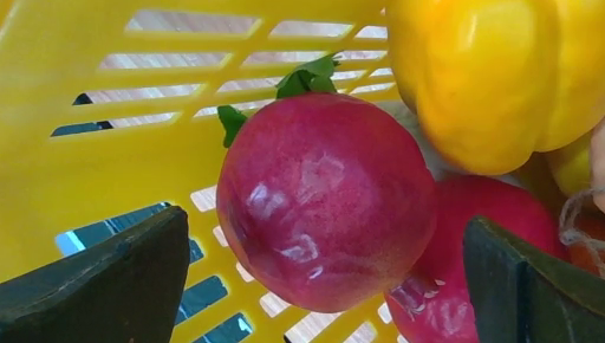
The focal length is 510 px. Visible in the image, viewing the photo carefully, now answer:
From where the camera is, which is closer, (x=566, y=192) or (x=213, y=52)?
(x=213, y=52)

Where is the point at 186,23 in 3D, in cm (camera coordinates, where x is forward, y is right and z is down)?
(13.0, -2.9, -3.7)

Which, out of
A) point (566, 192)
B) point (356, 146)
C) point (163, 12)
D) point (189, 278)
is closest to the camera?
point (163, 12)

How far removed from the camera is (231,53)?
156 mm

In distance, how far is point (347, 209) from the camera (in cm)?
14.5

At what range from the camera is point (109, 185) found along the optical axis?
0.169 m

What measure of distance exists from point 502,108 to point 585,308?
0.083m

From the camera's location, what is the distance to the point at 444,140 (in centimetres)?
16.3

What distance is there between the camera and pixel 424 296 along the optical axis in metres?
0.182

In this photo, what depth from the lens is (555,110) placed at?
0.152 metres

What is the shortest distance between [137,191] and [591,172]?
16.5 centimetres

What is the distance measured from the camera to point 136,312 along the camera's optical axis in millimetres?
118

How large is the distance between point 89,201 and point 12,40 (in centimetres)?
7.0

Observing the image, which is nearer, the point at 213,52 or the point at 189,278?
the point at 213,52

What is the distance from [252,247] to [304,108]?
0.046m

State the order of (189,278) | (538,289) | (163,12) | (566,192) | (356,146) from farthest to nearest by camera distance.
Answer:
(566,192) → (189,278) → (356,146) → (163,12) → (538,289)

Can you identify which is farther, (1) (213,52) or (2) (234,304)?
(2) (234,304)

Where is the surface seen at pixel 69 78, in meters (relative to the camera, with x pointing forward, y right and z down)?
(0.125, -0.055, -0.022)

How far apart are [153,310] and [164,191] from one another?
6.2 cm

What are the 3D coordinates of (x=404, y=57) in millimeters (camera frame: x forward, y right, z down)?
(164, 34, -38)

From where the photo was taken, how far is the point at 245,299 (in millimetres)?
184

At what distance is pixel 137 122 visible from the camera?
0.167 meters
